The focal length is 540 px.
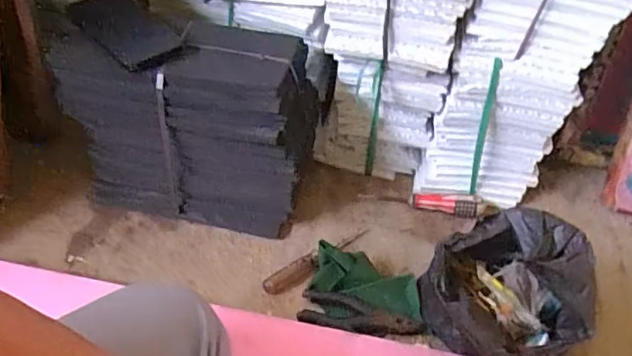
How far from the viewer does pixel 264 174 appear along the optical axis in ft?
2.326

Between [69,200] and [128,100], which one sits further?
[69,200]

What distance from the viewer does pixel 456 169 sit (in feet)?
2.576

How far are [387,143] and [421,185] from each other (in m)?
0.080

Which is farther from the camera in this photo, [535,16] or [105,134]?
[105,134]

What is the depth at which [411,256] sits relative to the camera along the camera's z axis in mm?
741

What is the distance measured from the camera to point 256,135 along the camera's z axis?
0.668m

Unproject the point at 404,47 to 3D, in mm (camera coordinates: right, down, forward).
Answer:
(109, -160, 666)

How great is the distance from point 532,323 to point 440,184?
0.828ft

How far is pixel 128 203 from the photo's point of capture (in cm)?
76.9

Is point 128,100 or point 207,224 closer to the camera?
point 128,100

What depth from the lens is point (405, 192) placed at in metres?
0.806

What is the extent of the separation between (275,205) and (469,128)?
0.283 m

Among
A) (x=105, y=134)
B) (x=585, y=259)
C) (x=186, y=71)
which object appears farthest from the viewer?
(x=105, y=134)

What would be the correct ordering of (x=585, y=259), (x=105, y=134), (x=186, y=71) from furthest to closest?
(x=105, y=134), (x=186, y=71), (x=585, y=259)

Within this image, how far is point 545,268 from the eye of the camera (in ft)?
1.898

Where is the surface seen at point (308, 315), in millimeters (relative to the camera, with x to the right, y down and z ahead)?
(-10, 168, 669)

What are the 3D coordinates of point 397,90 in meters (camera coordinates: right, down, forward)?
(0.108, -0.116, 0.726)

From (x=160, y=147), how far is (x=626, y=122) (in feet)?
2.097

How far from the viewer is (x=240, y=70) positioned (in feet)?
2.151

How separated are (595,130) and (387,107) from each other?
32.1 centimetres

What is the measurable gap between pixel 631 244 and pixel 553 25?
350 mm

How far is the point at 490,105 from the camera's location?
0.708m
